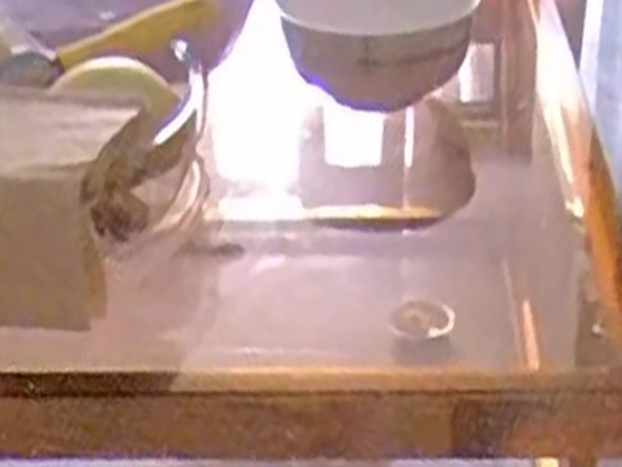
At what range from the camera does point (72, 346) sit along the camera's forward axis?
0.622 m

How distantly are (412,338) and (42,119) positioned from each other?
0.817 m

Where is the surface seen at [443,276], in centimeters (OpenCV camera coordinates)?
(17.3, 5.6, 153.5)

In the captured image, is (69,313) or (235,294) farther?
(235,294)

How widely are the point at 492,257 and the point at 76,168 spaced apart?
952 mm

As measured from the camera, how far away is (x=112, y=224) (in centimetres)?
64.6

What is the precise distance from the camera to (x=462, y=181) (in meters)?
1.394

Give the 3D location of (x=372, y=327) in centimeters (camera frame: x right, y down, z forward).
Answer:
(7.0, 10.7, 134.2)

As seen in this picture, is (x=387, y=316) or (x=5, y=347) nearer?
(x=5, y=347)

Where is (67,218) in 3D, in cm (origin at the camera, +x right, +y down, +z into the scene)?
(-11.7, -0.7, 57.5)

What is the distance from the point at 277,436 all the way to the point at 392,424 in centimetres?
5.9

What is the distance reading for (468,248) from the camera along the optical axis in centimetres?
146.0

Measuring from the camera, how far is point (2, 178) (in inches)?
22.47

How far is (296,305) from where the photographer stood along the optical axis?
1299mm

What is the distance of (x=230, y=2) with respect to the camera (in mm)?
801

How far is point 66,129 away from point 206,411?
161mm

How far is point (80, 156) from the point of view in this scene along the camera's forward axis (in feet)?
1.928

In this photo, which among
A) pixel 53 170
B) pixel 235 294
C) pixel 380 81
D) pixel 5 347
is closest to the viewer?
pixel 53 170

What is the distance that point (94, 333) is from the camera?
624 millimetres

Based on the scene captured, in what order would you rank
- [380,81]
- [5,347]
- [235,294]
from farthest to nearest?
[235,294] > [380,81] > [5,347]

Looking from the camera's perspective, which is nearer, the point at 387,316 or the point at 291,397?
the point at 291,397

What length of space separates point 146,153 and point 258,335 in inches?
24.49

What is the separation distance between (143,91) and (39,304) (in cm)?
13.0
